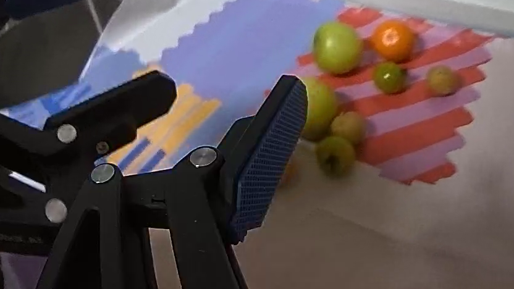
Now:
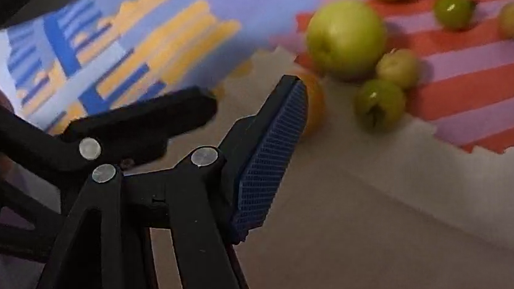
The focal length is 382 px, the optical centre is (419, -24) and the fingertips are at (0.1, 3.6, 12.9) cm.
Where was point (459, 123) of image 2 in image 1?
[399, 164]
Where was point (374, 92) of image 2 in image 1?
[330, 145]
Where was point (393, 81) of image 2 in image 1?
[344, 137]
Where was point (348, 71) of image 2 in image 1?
[310, 130]
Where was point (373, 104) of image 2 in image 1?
[330, 154]
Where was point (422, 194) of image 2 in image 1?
[375, 218]
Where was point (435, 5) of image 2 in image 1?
[373, 75]
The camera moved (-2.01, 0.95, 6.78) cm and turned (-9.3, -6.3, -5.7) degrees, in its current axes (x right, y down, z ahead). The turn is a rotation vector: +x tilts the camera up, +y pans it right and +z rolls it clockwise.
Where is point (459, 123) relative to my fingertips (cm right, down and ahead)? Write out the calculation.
In image 1: (399, 164)
Lens distortion: too large to triangulate
Depth by eye ≈ 21.2 cm
Right of the camera ≈ 2.4 cm
Down from the camera ≈ 8.6 cm
Offset = (right, down, depth) - fingertips = (2.4, 8.6, 21.2) - (0.1, 3.6, 12.9) = (2.3, 5.0, 8.3) cm
Between the fingers? no
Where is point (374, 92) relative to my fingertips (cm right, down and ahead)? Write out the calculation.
In image 1: (330, 145)
Lens distortion: too large to triangulate
Depth by eye ≈ 19.6 cm
Right of the camera ≈ -2.4 cm
Down from the camera ≈ 6.2 cm
Offset = (right, down, depth) - fingertips = (-2.4, 6.2, 19.6) - (0.1, 3.6, 12.9) = (-2.5, 2.6, 6.7) cm
Between the fingers? no
